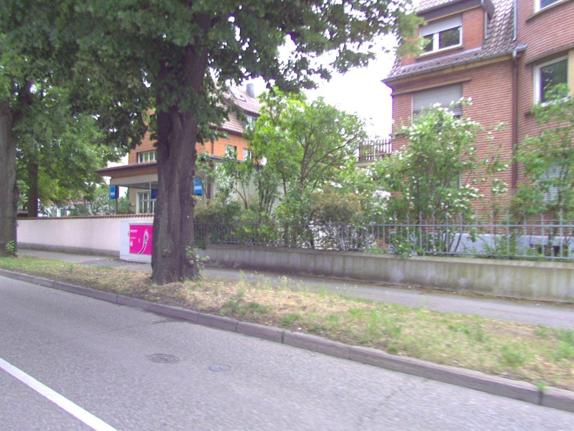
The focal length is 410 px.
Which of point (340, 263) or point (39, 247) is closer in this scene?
point (340, 263)

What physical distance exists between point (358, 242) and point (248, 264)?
12.1 ft

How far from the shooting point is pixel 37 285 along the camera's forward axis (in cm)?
1030

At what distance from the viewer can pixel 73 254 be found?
61.8ft

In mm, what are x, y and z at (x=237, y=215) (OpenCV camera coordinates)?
(-1704, -8, 13724)

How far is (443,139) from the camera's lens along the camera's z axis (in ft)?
33.3

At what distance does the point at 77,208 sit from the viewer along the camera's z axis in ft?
125

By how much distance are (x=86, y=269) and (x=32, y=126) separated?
700 cm

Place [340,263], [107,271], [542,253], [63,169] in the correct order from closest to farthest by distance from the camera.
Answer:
[542,253], [340,263], [107,271], [63,169]

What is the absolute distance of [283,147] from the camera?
13.9m

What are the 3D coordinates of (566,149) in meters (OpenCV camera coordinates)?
(5.91, -1.37, 9.28)

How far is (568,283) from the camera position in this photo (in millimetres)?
8065

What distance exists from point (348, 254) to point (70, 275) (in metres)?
7.39

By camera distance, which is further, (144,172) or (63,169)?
(63,169)

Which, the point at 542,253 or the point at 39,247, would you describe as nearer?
the point at 542,253

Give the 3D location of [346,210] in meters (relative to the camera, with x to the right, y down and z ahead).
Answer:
(1.54, -0.13, 10.93)

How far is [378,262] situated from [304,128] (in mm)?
4497

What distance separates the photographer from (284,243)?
12.5 meters

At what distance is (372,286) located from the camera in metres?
9.69

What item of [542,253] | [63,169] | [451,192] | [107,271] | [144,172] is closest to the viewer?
[542,253]

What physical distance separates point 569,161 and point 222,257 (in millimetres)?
9365

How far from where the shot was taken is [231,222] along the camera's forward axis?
13343mm

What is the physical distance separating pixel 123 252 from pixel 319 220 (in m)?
8.75
